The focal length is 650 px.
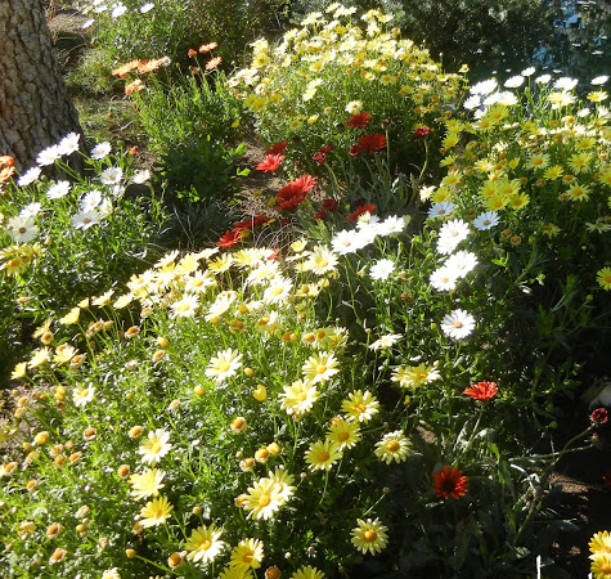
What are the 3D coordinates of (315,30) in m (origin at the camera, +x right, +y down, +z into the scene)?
(0.06, -1.54, 3.84)

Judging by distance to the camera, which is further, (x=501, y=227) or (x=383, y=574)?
(x=501, y=227)

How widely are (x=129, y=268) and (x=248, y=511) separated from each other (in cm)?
142

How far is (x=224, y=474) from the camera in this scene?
1.56 meters

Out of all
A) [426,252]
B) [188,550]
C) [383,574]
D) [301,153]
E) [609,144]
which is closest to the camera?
[188,550]

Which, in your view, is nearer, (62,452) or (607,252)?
(62,452)

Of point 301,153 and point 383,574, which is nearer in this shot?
point 383,574

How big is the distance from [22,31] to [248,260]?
1.95m

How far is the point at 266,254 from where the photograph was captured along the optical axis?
6.77ft

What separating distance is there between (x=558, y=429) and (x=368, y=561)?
103 cm

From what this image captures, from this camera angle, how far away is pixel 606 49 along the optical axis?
186 inches

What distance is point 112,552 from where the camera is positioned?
4.89 feet

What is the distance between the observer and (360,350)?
2262mm

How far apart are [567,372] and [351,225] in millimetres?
1111

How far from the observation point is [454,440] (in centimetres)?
184

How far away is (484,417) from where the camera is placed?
193 cm

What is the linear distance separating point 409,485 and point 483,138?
144 cm

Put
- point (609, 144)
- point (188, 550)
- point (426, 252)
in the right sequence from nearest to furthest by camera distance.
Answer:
point (188, 550), point (426, 252), point (609, 144)

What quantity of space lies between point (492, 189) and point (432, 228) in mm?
433

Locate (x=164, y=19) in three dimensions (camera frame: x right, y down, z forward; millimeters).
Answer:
(-1040, -1985, 4788)

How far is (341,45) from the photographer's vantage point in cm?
319

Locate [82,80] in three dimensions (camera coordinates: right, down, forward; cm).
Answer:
(-182, -171, 535)

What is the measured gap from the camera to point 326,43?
342cm
